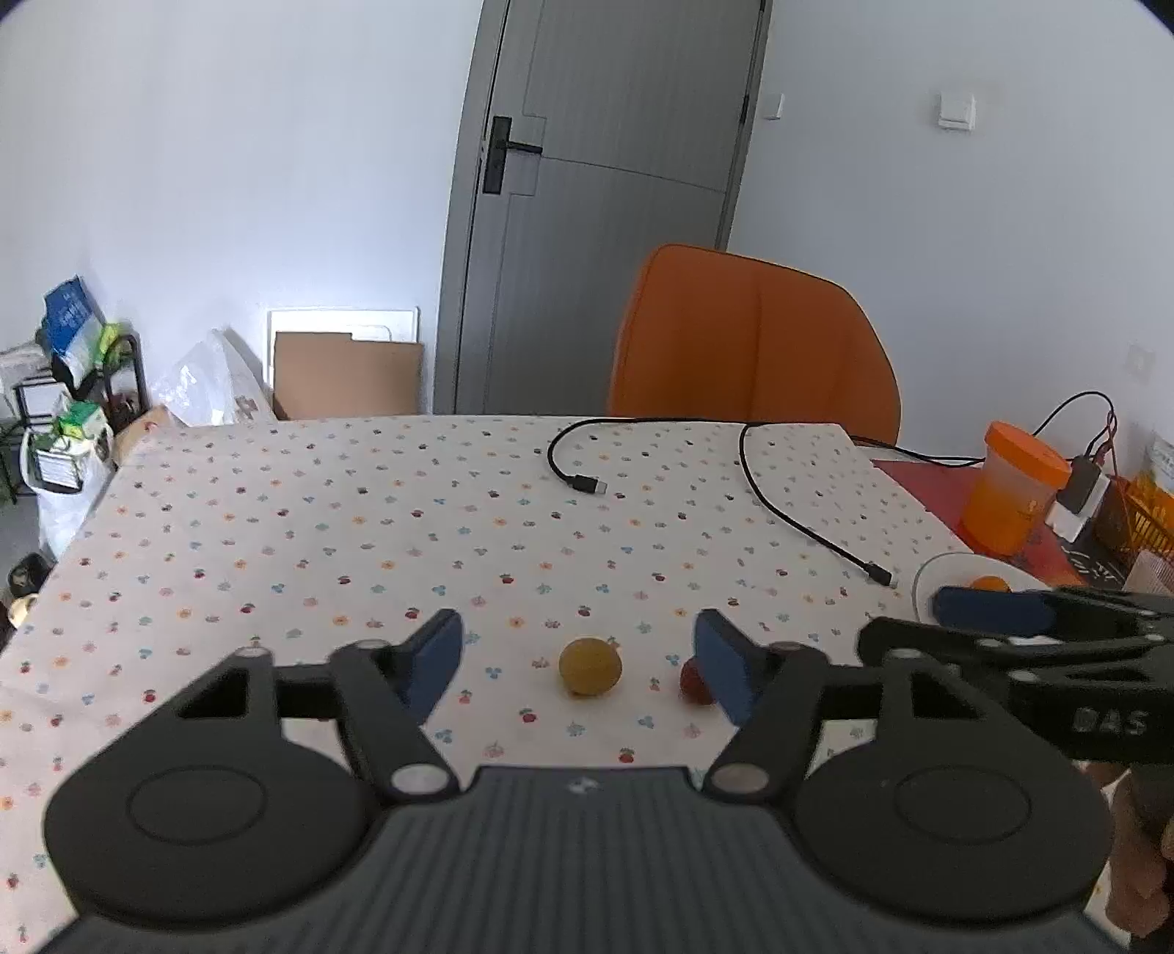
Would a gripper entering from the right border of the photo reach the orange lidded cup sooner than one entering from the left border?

yes

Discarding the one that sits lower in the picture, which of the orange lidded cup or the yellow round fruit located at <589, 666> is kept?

the orange lidded cup

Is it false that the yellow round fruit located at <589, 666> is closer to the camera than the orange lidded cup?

no

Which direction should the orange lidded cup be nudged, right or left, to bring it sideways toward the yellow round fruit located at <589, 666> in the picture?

left

